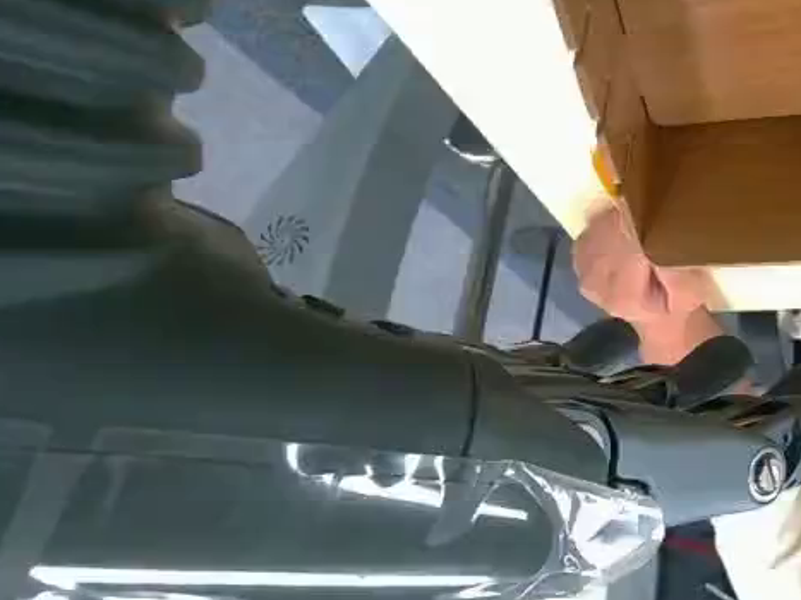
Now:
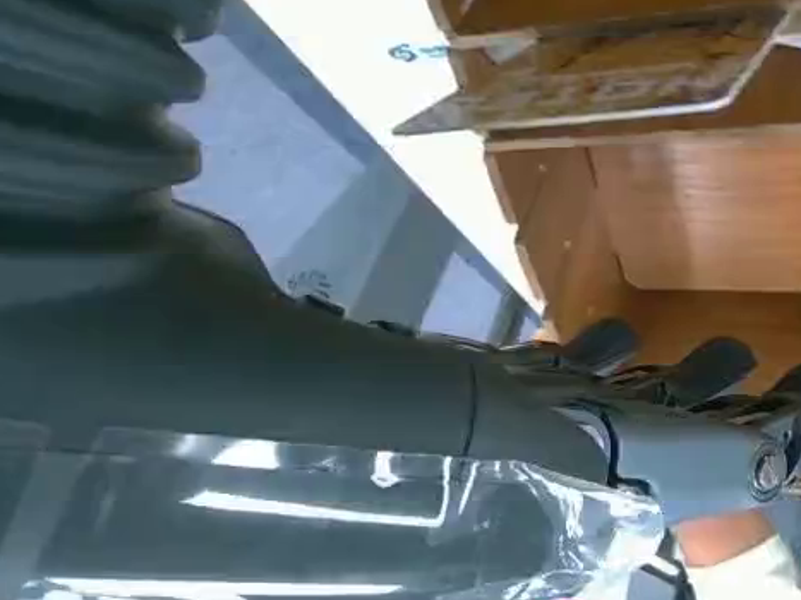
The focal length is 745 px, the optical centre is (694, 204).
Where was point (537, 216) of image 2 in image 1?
[588, 49]
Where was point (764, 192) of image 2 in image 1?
[768, 25]
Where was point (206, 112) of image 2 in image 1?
hidden
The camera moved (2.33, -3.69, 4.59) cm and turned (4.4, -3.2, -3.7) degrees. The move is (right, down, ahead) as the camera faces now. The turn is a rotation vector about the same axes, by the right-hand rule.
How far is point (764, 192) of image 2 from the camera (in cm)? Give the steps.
Same point in image 1: (768, 25)
Lens distortion: small
With the camera's turn undone = (768, 25) rotated by (-4.4, 3.2, 3.7) degrees = (818, 90)
Parallax in y = 90 - 192 = -102 px
Pixels from centre = 90 - 204 = -114 px
Depth = (focal length * move down - pixels from centre * move ahead) / parallax = (745 * (-3.69) - (-114) * 4.59) / (-102) = (-2749.05 - (-523.26)) / (-102) = -2225.79 / (-102) = 21.8 cm
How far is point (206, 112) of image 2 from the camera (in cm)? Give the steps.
Same point in image 1: hidden, so can't triangulate
Depth ≈ 174.3 cm
